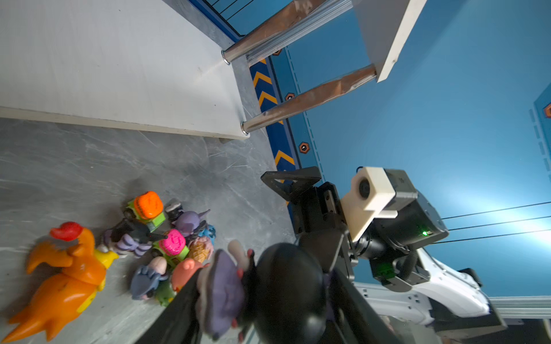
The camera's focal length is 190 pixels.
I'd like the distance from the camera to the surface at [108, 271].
212 millimetres.
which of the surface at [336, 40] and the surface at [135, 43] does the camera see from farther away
The surface at [336, 40].
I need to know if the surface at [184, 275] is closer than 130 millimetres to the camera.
No.
